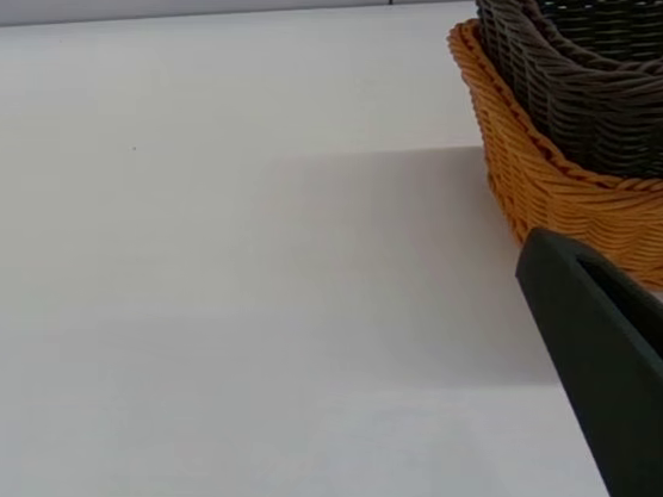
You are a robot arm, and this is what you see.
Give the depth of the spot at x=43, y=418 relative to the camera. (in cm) 33.8
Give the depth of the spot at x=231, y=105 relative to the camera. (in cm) 58.0
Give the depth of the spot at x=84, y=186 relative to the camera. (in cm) 48.9
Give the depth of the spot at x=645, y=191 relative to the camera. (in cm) 36.8
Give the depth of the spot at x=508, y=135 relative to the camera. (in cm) 39.8
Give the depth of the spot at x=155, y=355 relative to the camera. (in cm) 37.6
